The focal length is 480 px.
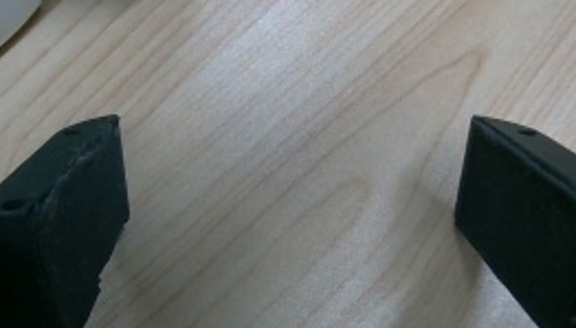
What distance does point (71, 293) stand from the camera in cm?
7.0

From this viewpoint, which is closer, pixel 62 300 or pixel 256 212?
pixel 62 300

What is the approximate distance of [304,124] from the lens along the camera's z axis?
0.377ft

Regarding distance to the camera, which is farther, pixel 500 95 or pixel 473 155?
pixel 500 95

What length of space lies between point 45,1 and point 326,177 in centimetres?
9.0

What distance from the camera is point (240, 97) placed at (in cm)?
11.7

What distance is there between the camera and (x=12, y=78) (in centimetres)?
11.5

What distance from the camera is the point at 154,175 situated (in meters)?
0.11

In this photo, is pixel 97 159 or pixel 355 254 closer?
pixel 97 159

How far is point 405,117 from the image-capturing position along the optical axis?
118mm

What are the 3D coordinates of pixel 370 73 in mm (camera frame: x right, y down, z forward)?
(21, -23, 122)

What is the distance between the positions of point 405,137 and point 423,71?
0.80 inches

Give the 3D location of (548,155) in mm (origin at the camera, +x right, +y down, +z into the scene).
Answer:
(40, -1, 75)

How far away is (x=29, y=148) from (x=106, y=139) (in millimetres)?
37

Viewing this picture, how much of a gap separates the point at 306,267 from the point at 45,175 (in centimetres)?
5.5

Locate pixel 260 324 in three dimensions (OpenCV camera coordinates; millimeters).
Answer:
(-6, 32, 95)

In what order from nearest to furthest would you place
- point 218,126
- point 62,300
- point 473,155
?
point 62,300 → point 473,155 → point 218,126

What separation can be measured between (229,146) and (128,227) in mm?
29

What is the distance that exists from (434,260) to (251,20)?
0.247 ft

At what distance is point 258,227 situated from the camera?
0.10m

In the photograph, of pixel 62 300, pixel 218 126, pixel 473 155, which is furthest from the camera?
pixel 218 126

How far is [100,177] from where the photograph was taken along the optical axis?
8.0 centimetres

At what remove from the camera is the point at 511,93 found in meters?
0.12
